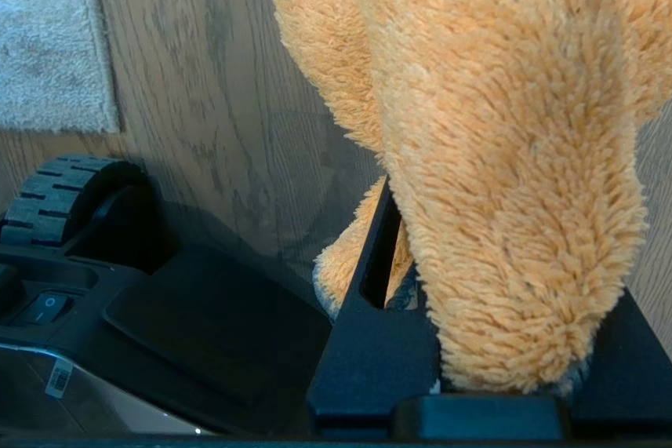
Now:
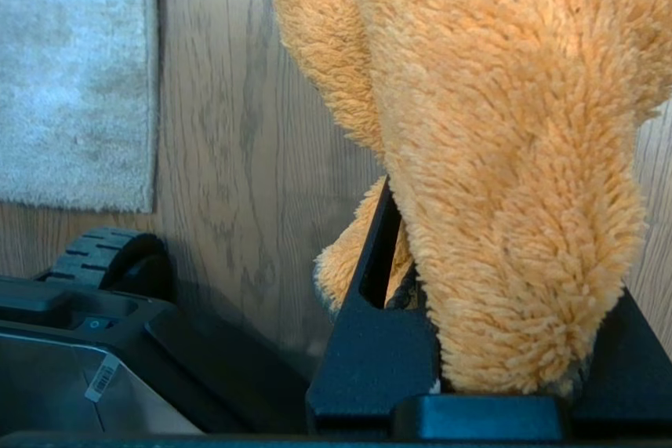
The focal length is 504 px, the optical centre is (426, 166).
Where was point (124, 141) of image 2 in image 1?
[66, 51]
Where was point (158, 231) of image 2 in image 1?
[131, 151]
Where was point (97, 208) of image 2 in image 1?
[55, 129]
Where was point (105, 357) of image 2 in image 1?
[56, 360]
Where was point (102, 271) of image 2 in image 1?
[63, 217]
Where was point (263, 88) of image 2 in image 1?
out of view
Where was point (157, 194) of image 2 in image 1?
[122, 111]
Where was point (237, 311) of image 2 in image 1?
[233, 234]
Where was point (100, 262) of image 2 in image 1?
[60, 207]
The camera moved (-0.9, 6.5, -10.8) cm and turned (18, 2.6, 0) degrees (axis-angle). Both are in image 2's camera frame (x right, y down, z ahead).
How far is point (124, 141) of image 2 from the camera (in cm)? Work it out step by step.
Same point in image 1: (66, 51)
Lens distortion: small
Corrected for the turn = (66, 51) rotated by (-18, -2.6, 0) degrees = (39, 210)
Parallax in x = 39 - 124 = -85 px
Pixels from centre = 39 - 426 = -387 px
Depth = (focal length * move right - pixels from centre * move ahead) / parallax = (504 * (-0.9) - (-387) * (-10.8)) / (-85) = (-453.6 - 4179.6) / (-85) = -4633.2 / (-85) = 54.5 cm
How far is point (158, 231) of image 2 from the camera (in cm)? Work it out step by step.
Same point in image 1: (131, 151)
Lens distortion: small
Corrected for the turn = (131, 151) rotated by (-18, -2.6, 0) degrees = (86, 315)
Parallax in y = 315 - 231 = 84 px
Pixels from centre = 315 - 166 = 149 px
Depth = (focal length * move down - pixels from centre * move ahead) / parallax = (504 * 6.5 - 149 * (-10.8)) / 84 = (3276 - (-1609.2)) / 84 = 4885.2 / 84 = 58.2 cm
